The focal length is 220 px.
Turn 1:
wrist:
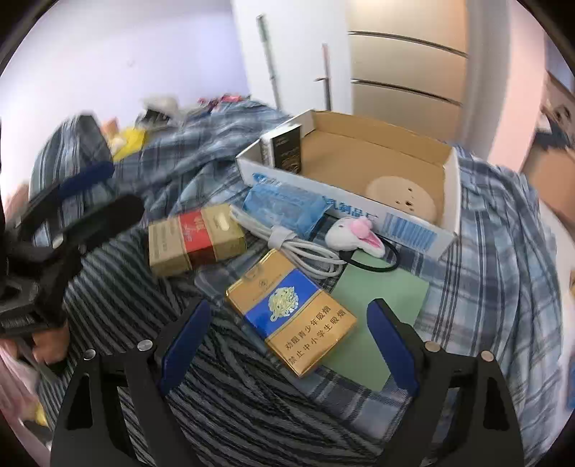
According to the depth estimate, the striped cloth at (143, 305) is 5.6 inches from the camera.
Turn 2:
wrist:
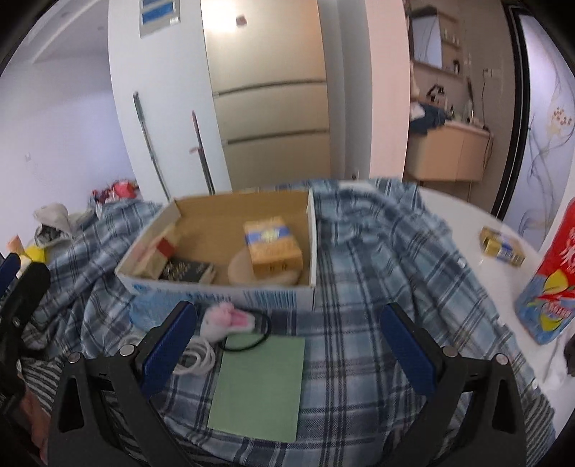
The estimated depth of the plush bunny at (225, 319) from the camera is 7.0 inches.
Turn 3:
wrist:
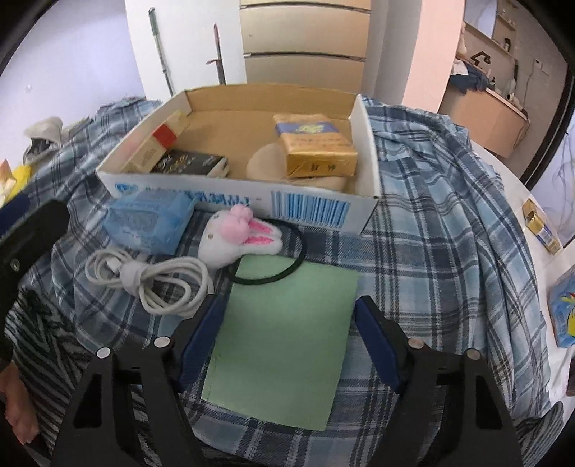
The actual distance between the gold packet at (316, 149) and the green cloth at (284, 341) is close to 4.8 inches.
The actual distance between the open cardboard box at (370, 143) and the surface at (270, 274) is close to 4.8 inches.
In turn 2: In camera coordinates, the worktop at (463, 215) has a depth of 12.5 inches.
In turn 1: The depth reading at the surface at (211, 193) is 10.6 inches.
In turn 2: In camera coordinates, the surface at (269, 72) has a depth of 29.7 inches.
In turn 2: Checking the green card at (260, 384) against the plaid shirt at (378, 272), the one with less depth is the green card.
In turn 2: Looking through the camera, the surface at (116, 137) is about 86.8 inches away.
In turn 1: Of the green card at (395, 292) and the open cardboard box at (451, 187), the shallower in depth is the green card.
